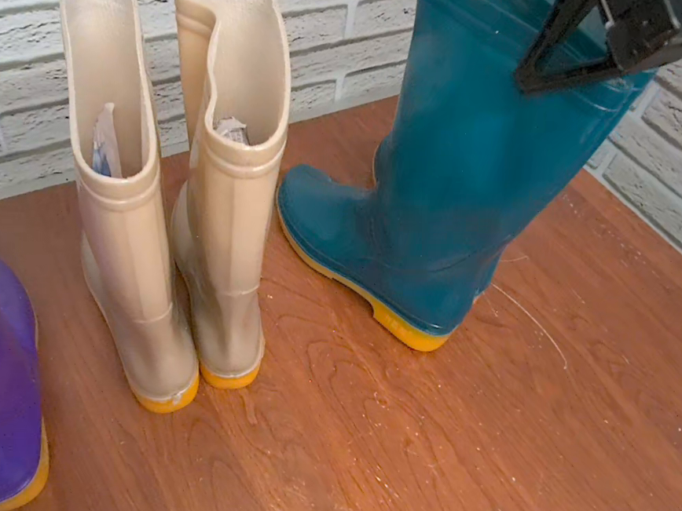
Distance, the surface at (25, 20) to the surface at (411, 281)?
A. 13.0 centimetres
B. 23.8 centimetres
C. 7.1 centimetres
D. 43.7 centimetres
D
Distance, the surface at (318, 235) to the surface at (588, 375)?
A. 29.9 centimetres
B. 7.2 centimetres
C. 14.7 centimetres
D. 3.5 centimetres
A
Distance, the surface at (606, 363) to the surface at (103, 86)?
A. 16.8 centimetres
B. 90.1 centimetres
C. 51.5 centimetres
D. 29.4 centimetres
C
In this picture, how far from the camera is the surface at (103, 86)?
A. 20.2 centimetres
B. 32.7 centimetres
B
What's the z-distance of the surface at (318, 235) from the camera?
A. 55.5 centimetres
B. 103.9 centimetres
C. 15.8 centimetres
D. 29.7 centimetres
A
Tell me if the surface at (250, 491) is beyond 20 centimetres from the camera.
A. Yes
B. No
A
